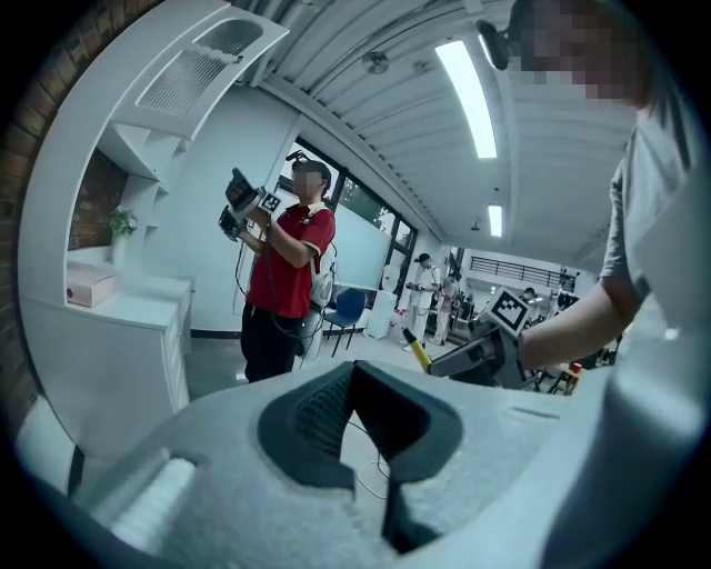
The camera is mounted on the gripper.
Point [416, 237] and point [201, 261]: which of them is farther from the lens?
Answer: point [416, 237]
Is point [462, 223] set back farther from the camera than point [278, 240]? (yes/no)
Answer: yes
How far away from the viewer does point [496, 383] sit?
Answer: ~0.7 feet
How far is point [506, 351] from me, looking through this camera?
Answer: ~0.6 feet
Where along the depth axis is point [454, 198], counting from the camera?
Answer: ~8.9 feet
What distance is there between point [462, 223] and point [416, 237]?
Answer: ~4.0 feet
